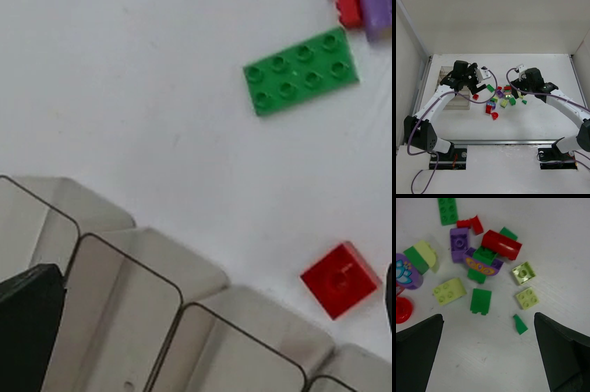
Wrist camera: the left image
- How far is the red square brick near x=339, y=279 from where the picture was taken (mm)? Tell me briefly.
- I'd estimate 296mm.
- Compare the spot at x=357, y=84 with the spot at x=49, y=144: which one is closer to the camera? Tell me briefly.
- The spot at x=357, y=84, it seems.
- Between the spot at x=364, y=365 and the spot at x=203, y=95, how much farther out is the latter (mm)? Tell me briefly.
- Approximately 64mm.
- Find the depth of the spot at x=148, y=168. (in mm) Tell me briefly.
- Approximately 376mm.
